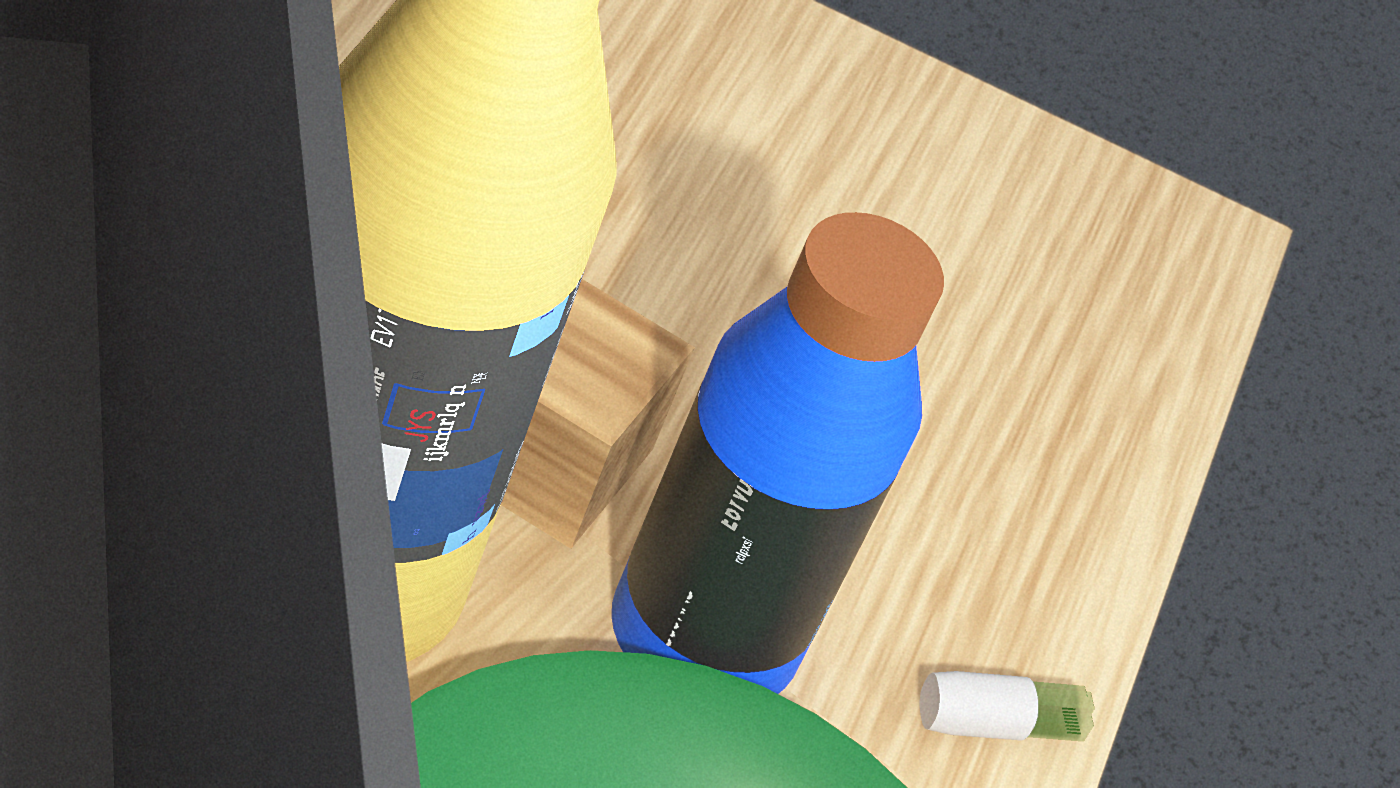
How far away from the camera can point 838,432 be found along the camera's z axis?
60.3cm

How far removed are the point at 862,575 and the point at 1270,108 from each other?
1.531m

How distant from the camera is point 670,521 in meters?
0.641

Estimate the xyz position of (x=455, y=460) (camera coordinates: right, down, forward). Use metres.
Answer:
(-0.051, 0.014, 0.598)

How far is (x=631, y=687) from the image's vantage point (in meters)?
0.646

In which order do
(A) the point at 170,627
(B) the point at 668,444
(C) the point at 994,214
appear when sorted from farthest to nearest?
(C) the point at 994,214 > (B) the point at 668,444 > (A) the point at 170,627

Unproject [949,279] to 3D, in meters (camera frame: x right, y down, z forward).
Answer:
(0.068, -0.031, 0.789)

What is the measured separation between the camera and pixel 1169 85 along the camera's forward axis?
215.2 cm

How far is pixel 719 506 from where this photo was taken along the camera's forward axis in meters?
0.624

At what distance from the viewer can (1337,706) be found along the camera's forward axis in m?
1.786

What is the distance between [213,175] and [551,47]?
66 mm

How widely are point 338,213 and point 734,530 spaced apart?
212 mm

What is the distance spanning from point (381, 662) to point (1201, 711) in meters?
1.425

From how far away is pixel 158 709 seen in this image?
551 millimetres

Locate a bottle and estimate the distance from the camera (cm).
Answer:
[785, 458], 60.6 cm

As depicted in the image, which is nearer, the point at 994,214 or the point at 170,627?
the point at 170,627

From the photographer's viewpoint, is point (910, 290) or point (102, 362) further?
point (102, 362)

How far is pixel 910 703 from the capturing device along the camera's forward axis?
2.255ft
